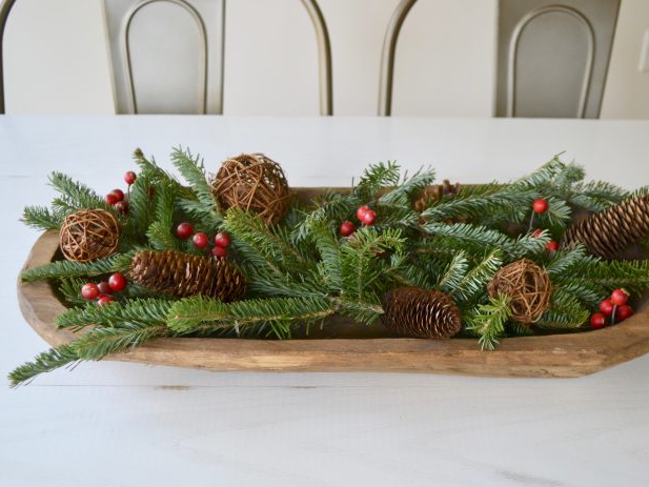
- In terms of depth, which comes first from the camera: the long oval wooden bowl located at (380,352) or the round rattan ball located at (252,186)? Answer in a sentence.
- Between the long oval wooden bowl located at (380,352) and the round rattan ball located at (252,186), the one that comes first in depth is the long oval wooden bowl.
- How far does the camera sit from the pine cone located at (187,275)? Answer in a sentence.
- The range from the camera to the pine cone located at (187,275) is 30.7 inches.
- what is distance of the spot at (360,267) to the camera
Answer in a sentence.
- The estimated depth of the spot at (360,267) from the camera is 30.4 inches.
- From the camera, how far is the spot at (335,303)? Answer in a sentence.
- Looking through the camera, the spot at (335,303) is about 31.6 inches away.
